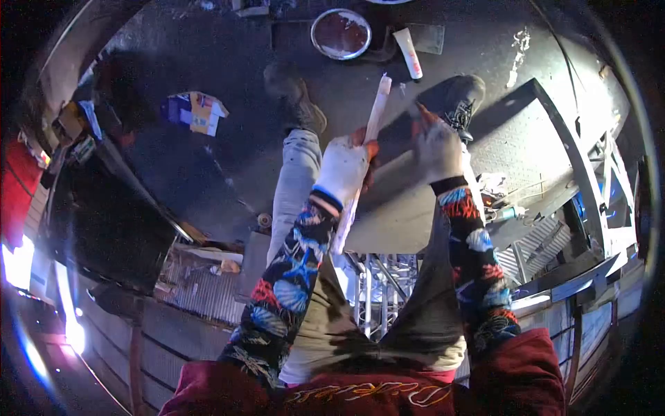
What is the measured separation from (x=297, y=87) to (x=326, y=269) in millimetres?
548

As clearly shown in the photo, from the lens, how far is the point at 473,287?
0.863 feet

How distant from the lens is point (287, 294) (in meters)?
0.29

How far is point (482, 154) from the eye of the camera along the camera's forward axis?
722 mm

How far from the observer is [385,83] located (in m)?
0.35

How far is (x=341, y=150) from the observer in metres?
0.32

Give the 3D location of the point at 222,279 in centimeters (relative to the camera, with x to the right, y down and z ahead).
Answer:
(-226.0, 151.3, 403.3)

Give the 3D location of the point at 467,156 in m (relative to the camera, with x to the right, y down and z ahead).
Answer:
(0.414, -0.157, 0.517)

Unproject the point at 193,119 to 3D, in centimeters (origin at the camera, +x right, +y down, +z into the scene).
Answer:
(-55.1, -37.2, 69.1)

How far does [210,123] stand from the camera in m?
0.72

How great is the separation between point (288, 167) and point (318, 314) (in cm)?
36.7

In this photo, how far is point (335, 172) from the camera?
0.31m

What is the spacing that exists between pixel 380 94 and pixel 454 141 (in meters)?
0.17

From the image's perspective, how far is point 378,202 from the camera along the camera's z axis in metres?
1.21

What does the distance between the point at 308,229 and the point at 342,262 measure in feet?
11.33

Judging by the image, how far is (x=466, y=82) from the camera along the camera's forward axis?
45.8cm

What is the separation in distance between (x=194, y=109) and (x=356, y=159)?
740 millimetres
